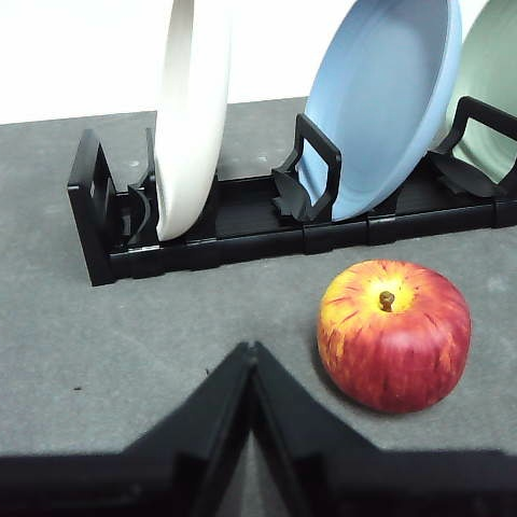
Which way is the apple seen at 392,334, left or right of the gripper jaws? right
Along the approach direction, how far is the apple seen at 392,334 past the fingertips? Give it in cm. Number only. 8.8
